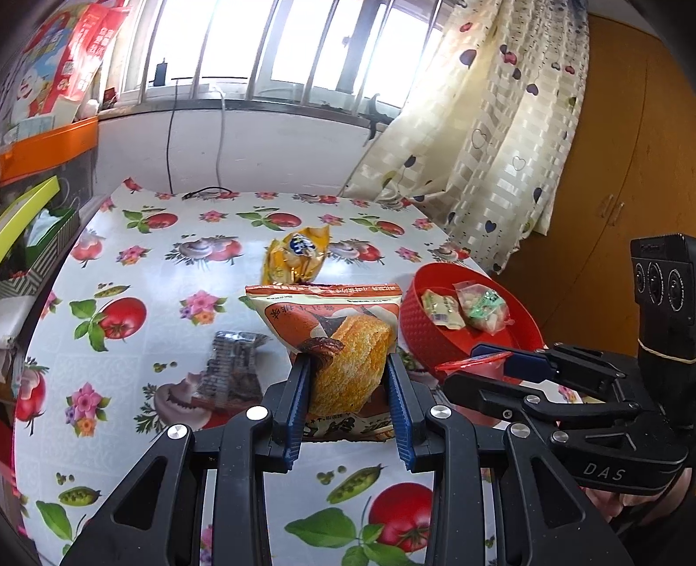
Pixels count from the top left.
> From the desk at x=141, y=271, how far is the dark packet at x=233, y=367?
Approx. 22.2 centimeters
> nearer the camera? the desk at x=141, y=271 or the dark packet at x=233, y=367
The dark packet
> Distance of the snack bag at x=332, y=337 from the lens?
Approx. 10.7 centimeters
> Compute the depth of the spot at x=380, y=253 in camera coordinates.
Approx. 49.0 centimeters
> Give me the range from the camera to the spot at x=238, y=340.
Approx. 22.3 centimeters
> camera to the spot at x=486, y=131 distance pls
Approx. 54.0 centimeters
